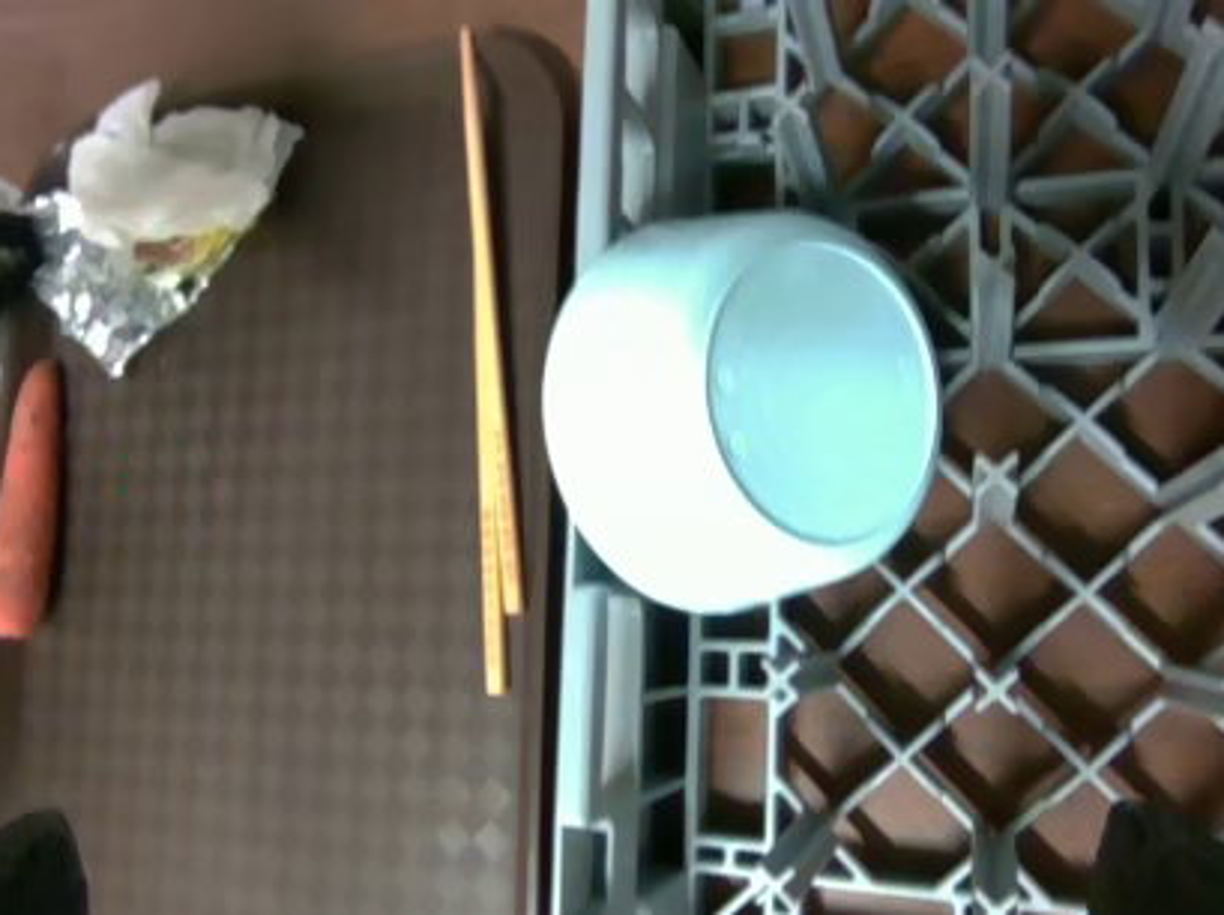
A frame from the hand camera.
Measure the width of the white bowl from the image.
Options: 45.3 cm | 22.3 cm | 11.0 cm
11.0 cm
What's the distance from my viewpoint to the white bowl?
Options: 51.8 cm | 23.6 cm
23.6 cm
